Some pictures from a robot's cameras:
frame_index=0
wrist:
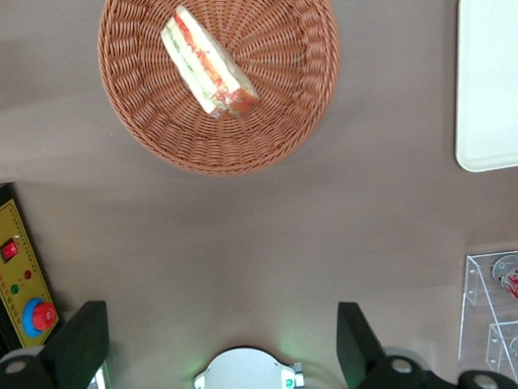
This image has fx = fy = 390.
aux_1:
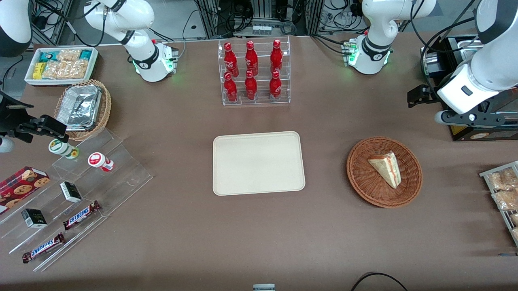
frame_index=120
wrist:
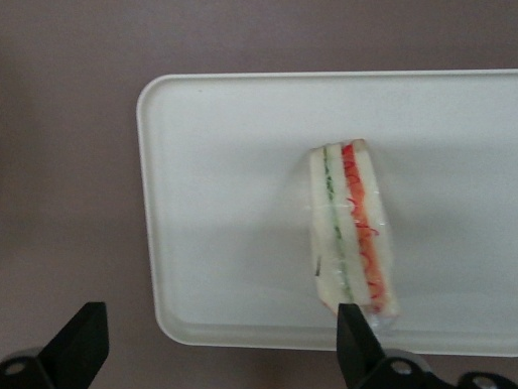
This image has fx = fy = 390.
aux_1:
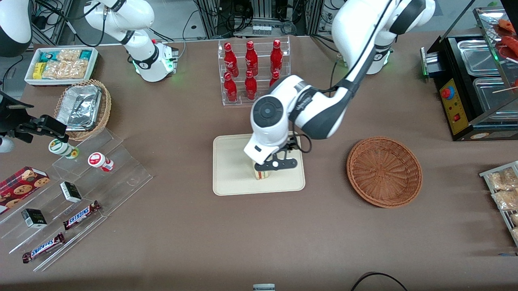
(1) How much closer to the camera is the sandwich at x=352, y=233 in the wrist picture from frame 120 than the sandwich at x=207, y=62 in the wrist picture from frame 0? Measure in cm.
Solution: 13.1
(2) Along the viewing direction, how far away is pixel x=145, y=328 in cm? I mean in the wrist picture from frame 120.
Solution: 41.3
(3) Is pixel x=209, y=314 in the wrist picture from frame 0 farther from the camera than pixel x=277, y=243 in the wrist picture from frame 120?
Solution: yep
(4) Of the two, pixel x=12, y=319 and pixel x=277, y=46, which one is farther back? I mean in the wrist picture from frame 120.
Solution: pixel x=12, y=319
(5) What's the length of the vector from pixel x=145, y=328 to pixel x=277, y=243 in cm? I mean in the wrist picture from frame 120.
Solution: 17.2
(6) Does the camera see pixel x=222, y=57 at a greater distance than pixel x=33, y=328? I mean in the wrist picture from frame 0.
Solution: nope
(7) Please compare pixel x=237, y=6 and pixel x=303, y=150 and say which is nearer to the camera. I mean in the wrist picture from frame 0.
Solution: pixel x=237, y=6
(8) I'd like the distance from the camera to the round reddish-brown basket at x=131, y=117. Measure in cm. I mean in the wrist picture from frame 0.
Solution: 50.3
